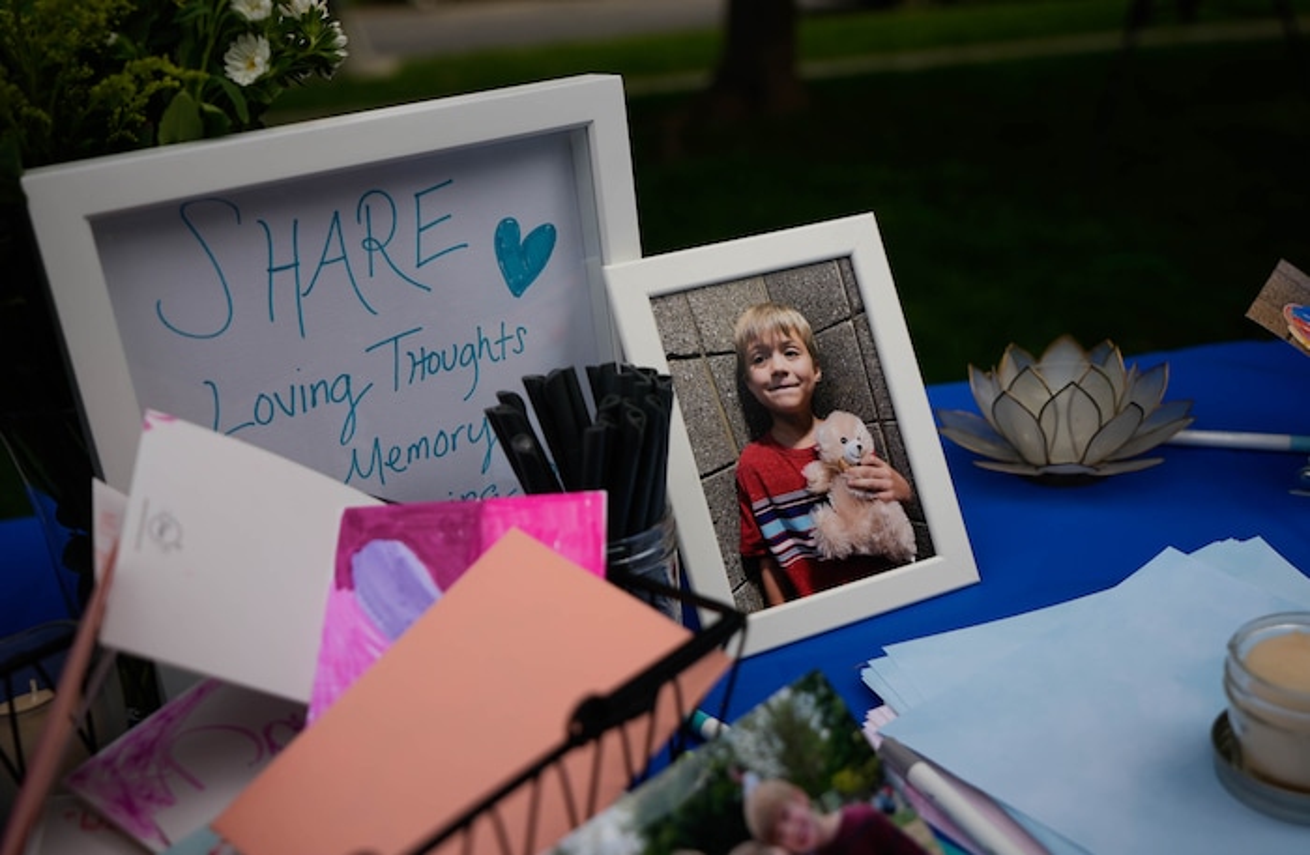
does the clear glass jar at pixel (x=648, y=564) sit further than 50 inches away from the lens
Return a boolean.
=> False
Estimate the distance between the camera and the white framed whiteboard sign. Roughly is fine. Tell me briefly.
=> Its depth is about 38 inches.
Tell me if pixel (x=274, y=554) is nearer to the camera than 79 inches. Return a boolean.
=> True
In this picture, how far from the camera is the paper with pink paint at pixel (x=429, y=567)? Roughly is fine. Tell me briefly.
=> Roughly 33 inches from the viewpoint.
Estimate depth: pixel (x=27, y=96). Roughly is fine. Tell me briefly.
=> I'd estimate 35 inches.
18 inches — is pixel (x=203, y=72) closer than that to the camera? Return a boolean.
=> False
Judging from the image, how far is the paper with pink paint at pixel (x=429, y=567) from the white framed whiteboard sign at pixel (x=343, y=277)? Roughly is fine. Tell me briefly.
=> It's about 8 inches.
